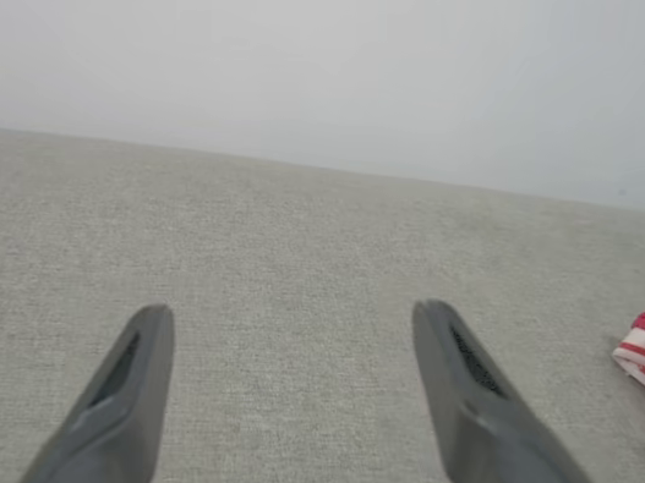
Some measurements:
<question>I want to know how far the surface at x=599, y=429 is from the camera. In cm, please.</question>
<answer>Approximately 28.3 cm</answer>
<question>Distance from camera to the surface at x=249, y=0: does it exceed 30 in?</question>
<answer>No</answer>
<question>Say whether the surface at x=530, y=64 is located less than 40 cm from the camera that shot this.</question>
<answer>No</answer>
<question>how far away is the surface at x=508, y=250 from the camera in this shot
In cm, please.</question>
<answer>Approximately 41.4 cm</answer>
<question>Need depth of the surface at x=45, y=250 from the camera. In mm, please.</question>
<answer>Approximately 312 mm</answer>
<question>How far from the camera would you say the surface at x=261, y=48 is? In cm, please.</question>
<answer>Approximately 60.1 cm</answer>
